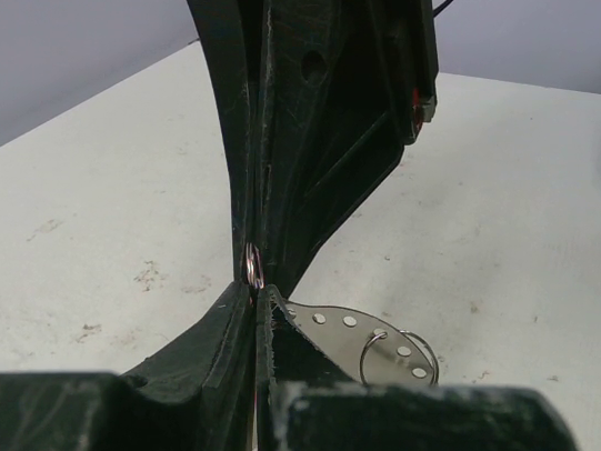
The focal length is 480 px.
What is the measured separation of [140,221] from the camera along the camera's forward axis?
471mm

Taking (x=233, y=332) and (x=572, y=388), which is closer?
(x=233, y=332)

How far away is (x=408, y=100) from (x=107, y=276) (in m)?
0.329

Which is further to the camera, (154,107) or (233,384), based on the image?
(154,107)

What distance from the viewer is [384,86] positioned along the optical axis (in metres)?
0.163

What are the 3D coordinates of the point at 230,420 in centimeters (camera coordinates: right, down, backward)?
(-1.2, 3.3, -7.9)

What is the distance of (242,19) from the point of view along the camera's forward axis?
14.6cm

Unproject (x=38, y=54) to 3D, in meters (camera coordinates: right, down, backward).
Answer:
(-0.380, -0.247, -0.676)

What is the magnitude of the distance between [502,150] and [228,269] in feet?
1.098

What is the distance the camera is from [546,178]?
0.496 metres

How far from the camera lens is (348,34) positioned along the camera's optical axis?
146 mm

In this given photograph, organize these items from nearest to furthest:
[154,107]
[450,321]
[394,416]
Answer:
[394,416] < [450,321] < [154,107]

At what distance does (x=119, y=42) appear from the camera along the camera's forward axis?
2.602 ft

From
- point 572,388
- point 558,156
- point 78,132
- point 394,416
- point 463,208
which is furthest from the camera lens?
point 78,132

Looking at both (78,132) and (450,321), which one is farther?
(78,132)

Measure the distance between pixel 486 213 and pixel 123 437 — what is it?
0.458 meters

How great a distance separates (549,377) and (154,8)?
81.9 cm

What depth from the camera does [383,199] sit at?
0.482 meters

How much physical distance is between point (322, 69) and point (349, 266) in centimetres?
28.1

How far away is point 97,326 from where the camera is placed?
0.368m

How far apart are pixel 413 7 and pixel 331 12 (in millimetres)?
40

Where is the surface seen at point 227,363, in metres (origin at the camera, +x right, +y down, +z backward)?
(-0.013, 0.025, -0.084)

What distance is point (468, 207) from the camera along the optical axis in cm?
46.5
